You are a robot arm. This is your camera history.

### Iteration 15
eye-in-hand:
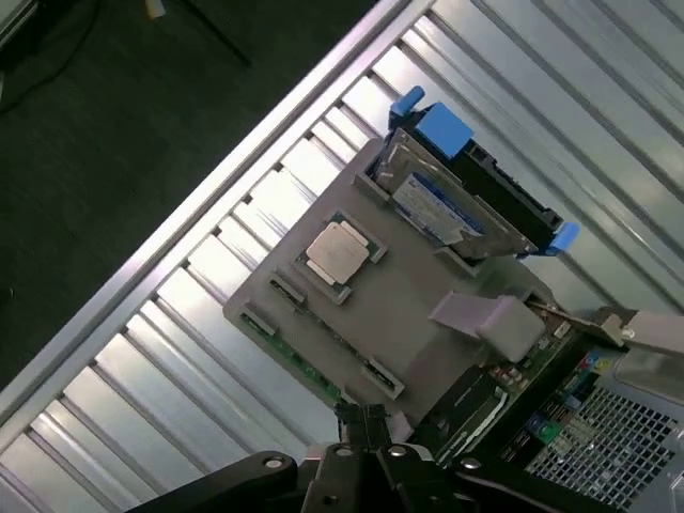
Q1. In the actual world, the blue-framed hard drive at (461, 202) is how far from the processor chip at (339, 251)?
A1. 13.5 cm

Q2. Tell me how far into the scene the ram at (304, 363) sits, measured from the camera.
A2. 35.5 cm


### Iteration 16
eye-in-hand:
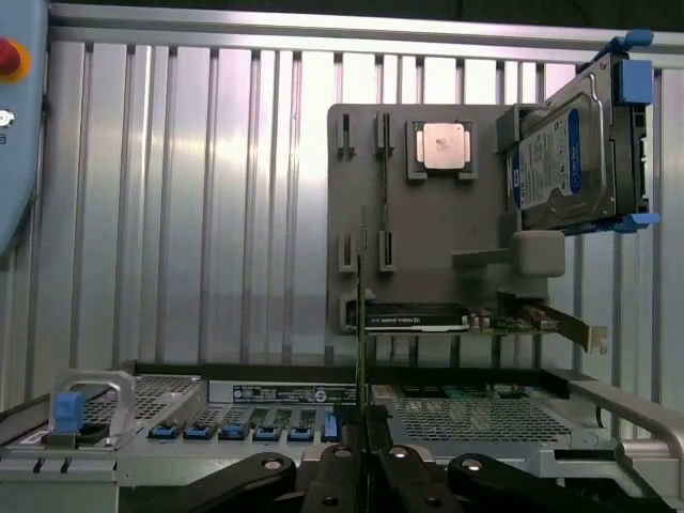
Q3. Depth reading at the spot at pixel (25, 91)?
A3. 36.2 cm


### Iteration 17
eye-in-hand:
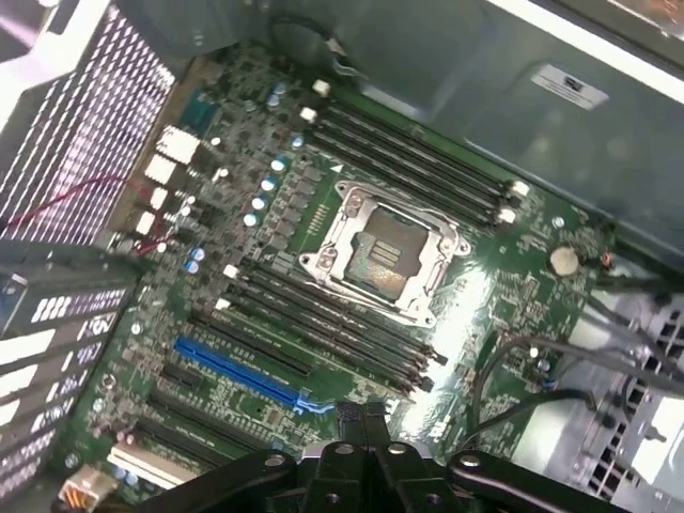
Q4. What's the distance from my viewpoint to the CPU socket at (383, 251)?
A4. 29.0 cm

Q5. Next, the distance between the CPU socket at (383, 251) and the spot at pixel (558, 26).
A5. 17.0 cm

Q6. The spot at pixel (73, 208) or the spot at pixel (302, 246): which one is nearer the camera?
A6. the spot at pixel (73, 208)


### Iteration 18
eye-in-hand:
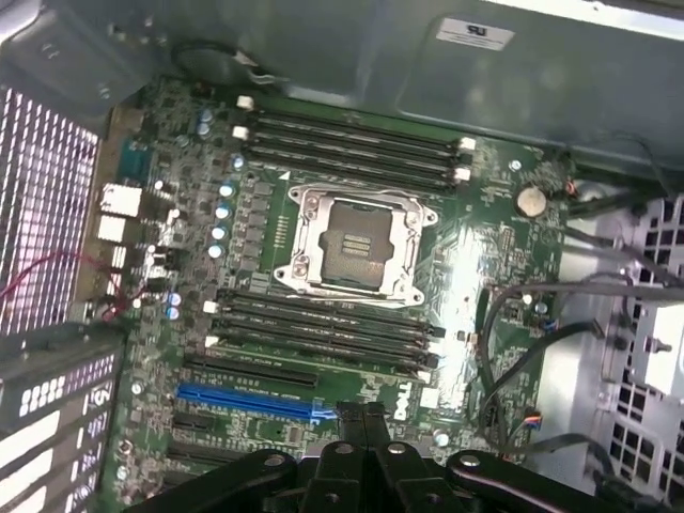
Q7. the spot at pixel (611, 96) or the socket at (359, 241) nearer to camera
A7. the spot at pixel (611, 96)

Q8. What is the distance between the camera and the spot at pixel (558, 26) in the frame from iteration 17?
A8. 14.5 cm

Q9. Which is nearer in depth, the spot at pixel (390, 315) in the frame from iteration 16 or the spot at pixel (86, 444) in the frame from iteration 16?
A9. the spot at pixel (86, 444) in the frame from iteration 16

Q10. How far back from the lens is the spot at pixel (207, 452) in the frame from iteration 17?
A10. 28.6 cm

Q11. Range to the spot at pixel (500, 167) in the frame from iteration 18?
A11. 29.4 cm

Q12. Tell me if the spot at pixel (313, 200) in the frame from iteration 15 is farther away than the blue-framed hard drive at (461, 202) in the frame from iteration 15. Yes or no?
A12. yes

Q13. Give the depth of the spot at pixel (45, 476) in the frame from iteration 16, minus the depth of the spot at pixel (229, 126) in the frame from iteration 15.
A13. -101.0 cm

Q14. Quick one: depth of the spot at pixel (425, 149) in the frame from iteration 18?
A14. 29.1 cm

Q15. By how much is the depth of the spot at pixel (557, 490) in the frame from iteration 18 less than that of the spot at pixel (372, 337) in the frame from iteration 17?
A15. 19.9 cm

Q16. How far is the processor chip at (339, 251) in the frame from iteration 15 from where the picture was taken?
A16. 35.6 cm

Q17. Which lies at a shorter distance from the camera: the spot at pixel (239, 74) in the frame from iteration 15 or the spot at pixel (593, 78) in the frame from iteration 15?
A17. the spot at pixel (593, 78) in the frame from iteration 15

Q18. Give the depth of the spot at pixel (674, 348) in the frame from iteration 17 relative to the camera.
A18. 29.2 cm

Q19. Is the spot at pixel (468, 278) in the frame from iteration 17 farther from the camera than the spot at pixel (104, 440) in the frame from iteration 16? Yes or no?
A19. yes

